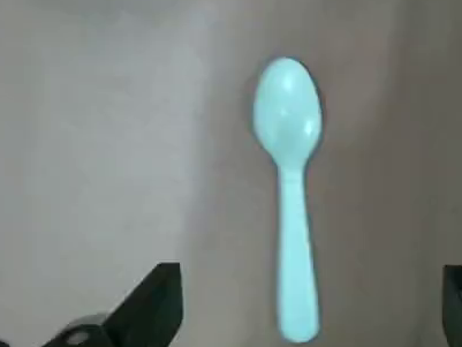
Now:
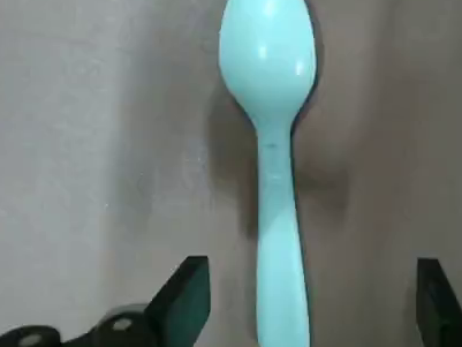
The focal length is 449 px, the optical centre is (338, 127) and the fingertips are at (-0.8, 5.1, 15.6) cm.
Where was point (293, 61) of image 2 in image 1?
[304, 120]
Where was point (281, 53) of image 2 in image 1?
[297, 117]
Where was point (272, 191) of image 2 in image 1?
[290, 215]
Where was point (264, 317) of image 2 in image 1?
[282, 306]
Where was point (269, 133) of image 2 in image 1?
[287, 172]
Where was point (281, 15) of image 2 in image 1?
[297, 91]
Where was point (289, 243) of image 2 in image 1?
[303, 253]
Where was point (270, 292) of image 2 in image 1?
[287, 288]
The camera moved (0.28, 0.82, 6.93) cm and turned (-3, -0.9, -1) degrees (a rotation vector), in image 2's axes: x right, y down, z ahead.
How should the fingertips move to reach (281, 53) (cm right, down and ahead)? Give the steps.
Match in image 1: (297, 117)
Lens distortion: small
Without the rotation = (297, 117) rotated by (3, 0.9, 1) degrees = (304, 93)
Shift in y = 93 - 53 = 40 px
Pixels from centre = 93 - 127 = -34 px
Depth = (focal length × move down - pixels from centre × move ahead) / shift = (449 × 0.82 - (-34) × 6.93) / 40 = (368.18 - (-235.62)) / 40 = 603.8 / 40 = 15.1 cm
Right of the camera = (x - centre x) × depth / focal length = (281 - 338) × 15.1 / 449 = -1.9 cm
Down from the camera = (y - centre y) × depth / focal length = (53 - 127) × 15.1 / 449 = -2.5 cm
From the fingertips = (right, down, depth) - fingertips = (-1.9, -2.5, 15.1) - (-0.8, 5.1, 15.6) = (-1.1, -7.6, -0.5) cm
Between the fingers? no
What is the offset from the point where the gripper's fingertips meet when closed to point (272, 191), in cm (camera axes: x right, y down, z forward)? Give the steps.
Match in image 1: (290, 215)
Lens distortion: small
Without the rotation = (290, 215) rotated by (3, 0.9, 1) degrees = (296, 190)
Shift in x = 296 - 272 = 24 px
Pixels from centre = 296 - 338 = -42 px
Depth = (focal length × move right - pixels from centre × move ahead) / shift = (449 × 0.28 - (-42) × 6.93) / 24 = (125.72 - (-291.06)) / 24 = 416.78 / 24 = 17.4 cm
Right of the camera = (x - centre x) × depth / focal length = (272 - 338) × 17.4 / 449 = -2.6 cm
Down from the camera = (y - centre y) × depth / focal length = (191 - 127) × 17.4 / 449 = 2.5 cm
From the fingertips = (right, down, depth) - fingertips = (-2.6, 2.5, 17.4) - (-0.8, 5.1, 15.6) = (-1.8, -2.6, 1.8) cm
Between the fingers? no
